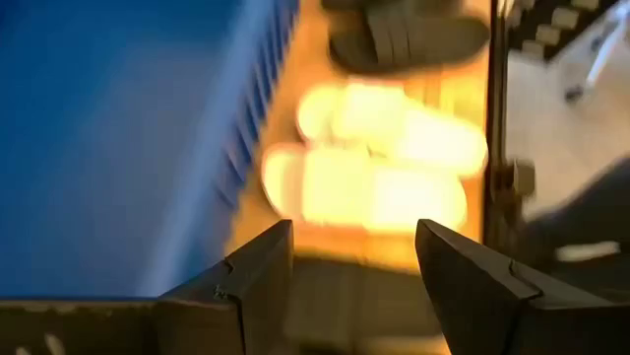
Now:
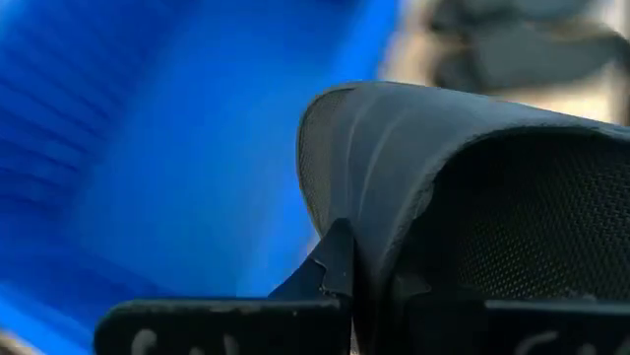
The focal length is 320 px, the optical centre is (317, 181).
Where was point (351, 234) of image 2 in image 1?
on the gripper
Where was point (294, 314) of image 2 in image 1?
on the gripper
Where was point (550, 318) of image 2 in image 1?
on the gripper
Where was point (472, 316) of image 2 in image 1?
on the gripper
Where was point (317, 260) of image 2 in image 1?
on the gripper
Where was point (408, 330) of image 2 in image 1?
on the gripper
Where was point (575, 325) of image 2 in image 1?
on the gripper
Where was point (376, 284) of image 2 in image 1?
on the gripper
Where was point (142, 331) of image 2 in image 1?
on the gripper
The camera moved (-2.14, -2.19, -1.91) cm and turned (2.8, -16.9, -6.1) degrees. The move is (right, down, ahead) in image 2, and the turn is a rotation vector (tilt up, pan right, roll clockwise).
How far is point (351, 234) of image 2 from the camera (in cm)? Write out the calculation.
In image 1: it moves with the camera, so can't triangulate
Depth ≈ 9.1 cm
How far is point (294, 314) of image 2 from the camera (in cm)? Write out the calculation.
In image 1: it moves with the camera, so can't triangulate
Depth ≈ 3.5 cm
